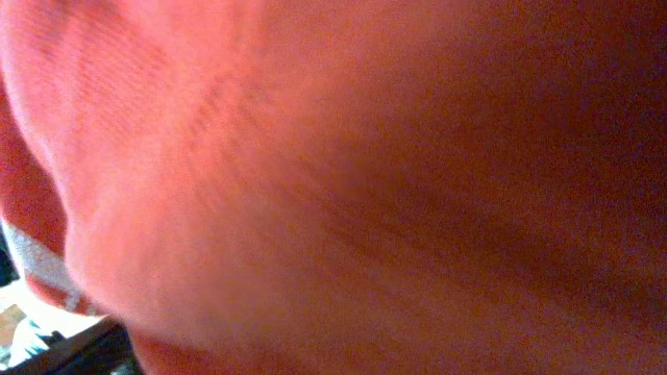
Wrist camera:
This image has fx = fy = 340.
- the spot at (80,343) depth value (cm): 6
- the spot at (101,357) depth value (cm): 7
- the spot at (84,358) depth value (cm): 6
